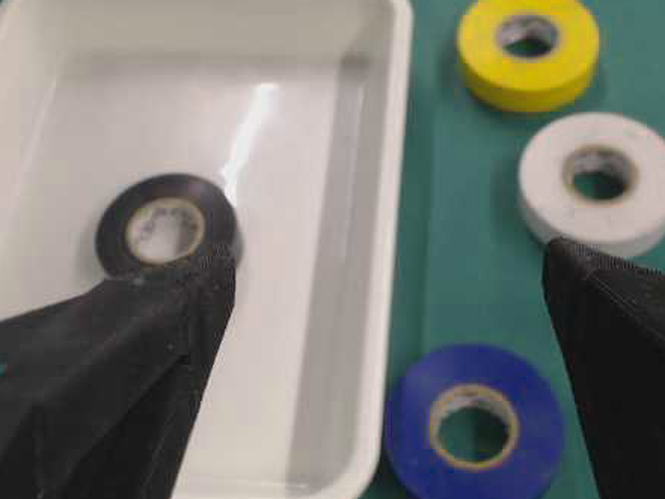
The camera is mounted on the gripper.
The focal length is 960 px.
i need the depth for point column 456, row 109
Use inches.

20 inches

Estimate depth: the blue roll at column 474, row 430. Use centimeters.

41 centimeters

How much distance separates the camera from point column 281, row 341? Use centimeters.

45 centimeters

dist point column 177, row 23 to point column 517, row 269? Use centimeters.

24 centimeters

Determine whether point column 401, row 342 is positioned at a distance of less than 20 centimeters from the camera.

no

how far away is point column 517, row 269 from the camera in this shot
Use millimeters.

455 millimeters

